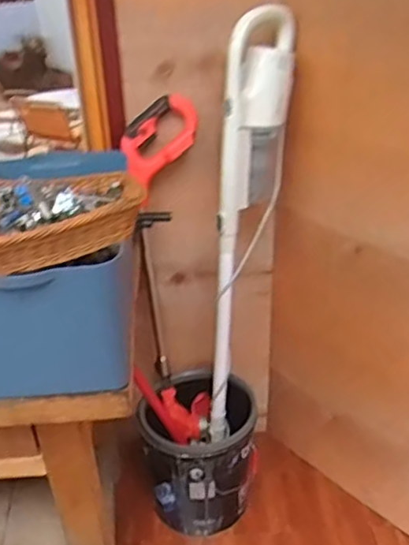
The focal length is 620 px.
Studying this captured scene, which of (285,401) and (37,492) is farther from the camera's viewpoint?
(285,401)

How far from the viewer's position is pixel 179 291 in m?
1.66

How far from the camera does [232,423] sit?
5.321 feet

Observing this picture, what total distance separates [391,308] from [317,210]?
0.896ft

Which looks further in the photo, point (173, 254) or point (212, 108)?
point (173, 254)

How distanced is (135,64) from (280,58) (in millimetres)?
307

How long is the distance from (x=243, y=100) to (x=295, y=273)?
0.49 m

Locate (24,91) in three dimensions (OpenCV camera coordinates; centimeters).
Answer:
(-38.3, -38.4, 133.6)

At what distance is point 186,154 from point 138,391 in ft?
1.95

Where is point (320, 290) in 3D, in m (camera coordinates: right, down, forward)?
(0.280, 0.046, 1.529)

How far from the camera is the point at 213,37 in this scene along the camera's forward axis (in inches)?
51.28

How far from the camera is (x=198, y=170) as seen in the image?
1463mm

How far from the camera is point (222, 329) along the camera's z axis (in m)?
1.48

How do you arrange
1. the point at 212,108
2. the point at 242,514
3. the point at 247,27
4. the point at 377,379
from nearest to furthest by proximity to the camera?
the point at 247,27 → the point at 212,108 → the point at 377,379 → the point at 242,514

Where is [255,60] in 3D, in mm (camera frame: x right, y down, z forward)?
(95, -397, 1217)

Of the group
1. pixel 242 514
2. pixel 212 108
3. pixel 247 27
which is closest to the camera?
pixel 247 27

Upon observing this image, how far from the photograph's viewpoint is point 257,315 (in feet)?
5.65

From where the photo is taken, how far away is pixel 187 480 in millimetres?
1481

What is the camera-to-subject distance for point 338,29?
1.19 metres

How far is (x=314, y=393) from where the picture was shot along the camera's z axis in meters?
1.69

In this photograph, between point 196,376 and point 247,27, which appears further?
point 196,376

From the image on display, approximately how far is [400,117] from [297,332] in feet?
2.15

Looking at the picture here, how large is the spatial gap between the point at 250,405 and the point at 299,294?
31.3 cm
